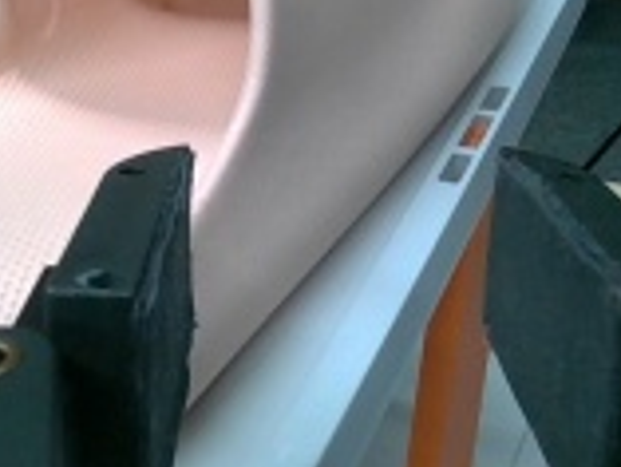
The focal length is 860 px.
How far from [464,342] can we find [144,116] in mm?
84

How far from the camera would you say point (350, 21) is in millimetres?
160

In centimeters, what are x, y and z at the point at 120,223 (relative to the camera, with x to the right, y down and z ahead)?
(-1.8, -0.1, 8.1)

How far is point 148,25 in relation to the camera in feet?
0.710

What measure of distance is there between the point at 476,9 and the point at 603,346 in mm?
133

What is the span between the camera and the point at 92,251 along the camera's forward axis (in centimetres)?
7.6

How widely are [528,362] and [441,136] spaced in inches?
4.03

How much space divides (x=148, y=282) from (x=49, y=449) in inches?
0.77

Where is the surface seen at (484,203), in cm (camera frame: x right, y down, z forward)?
(3.6, -0.6, 18.2)

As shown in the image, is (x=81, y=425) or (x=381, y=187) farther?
(x=381, y=187)

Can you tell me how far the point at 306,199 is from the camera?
0.502 ft

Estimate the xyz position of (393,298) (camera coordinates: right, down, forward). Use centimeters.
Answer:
(1.4, 1.1, 15.4)

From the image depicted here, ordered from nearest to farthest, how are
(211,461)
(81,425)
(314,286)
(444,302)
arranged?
1. (81,425)
2. (211,461)
3. (314,286)
4. (444,302)

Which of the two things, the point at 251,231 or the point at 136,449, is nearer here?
the point at 136,449

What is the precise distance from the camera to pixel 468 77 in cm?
19.5

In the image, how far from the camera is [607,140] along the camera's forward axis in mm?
1509

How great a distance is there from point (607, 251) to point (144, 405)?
42 mm

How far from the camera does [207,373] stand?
0.143 metres

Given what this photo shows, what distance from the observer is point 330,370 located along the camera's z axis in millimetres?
145

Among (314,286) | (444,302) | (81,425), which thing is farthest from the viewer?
(444,302)

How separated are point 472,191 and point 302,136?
0.043m

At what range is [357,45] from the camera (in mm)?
161

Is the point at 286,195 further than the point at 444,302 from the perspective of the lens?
No
